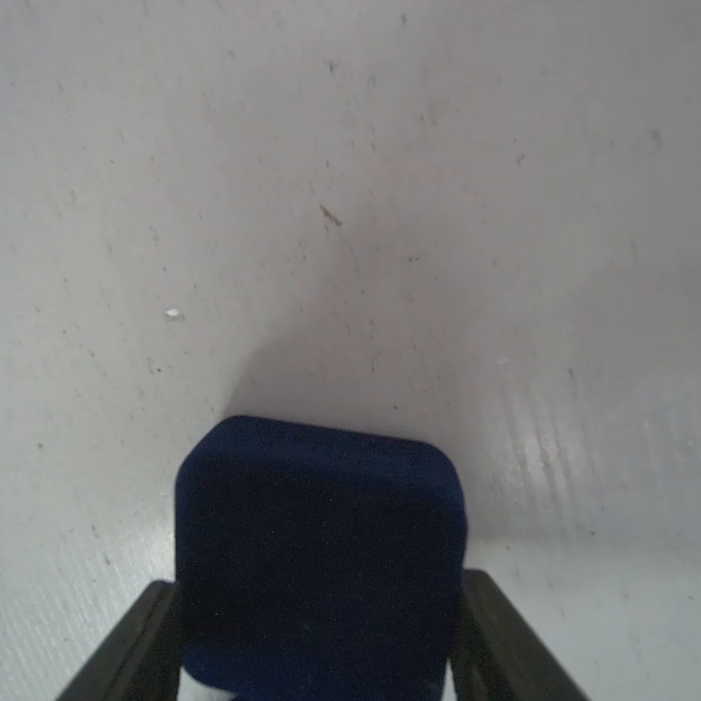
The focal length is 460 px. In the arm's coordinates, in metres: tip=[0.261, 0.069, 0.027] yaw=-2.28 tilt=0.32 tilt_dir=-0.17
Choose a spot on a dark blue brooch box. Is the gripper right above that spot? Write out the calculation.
Dark blue brooch box: pixel (319, 561)
Going straight down, the gripper lands at: (311, 594)
Gap right in the picture ≈ 0.002 m
Gap up in the picture ≈ 0.011 m
Picture right, in the arm's axes = (cos(yaw), sin(yaw)) = (cos(-2.28), sin(-2.28)) = (-0.651, -0.759)
Picture up, in the arm's axes = (-sin(yaw), cos(yaw)) = (0.759, -0.651)
Move = gap right × picture right + gap up × picture up = 0.002 × (-0.651, -0.759) + 0.011 × (0.759, -0.651) = (0.007, -0.009) m
New position = tip + move = (0.261, 0.069) + (0.007, -0.009) = (0.268, 0.060) m
Distance to move = √(0.007² + (-0.009)²) = 0.011 m
Lined up (within 0.02 m)? 0.011 < 0.02, so yes
